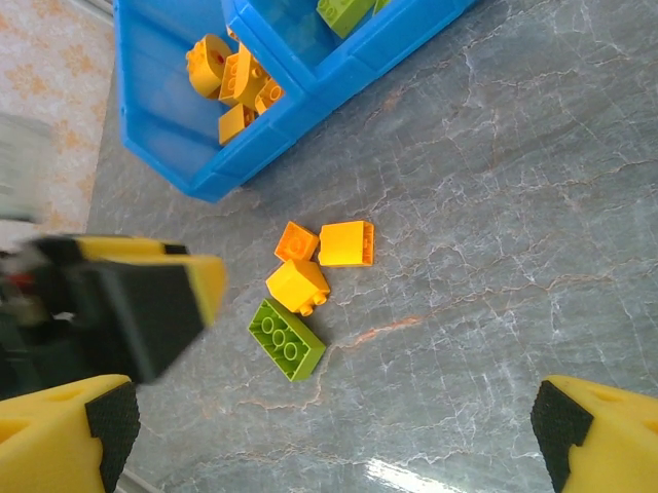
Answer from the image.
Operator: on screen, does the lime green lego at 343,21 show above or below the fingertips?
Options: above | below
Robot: above
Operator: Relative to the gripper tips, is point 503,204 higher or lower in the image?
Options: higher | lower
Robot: higher
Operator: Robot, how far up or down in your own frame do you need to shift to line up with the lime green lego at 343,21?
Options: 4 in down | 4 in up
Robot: 4 in up
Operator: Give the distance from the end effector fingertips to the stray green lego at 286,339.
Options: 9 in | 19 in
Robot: 9 in
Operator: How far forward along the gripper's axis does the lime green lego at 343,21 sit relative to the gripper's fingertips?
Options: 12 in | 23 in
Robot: 12 in
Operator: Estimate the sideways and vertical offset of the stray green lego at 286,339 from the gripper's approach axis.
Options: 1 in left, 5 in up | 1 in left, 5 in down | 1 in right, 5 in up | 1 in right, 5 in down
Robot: 1 in left, 5 in down
